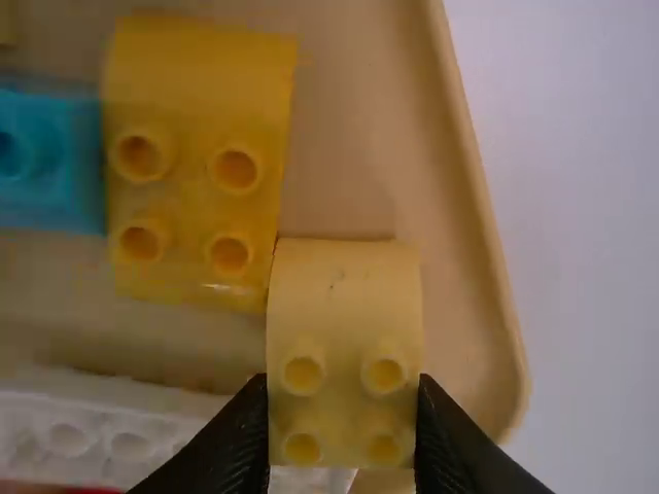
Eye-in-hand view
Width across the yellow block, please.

approx. 3.2 centimetres

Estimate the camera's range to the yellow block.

approx. 8.4 centimetres

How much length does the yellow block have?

approx. 4.9 centimetres

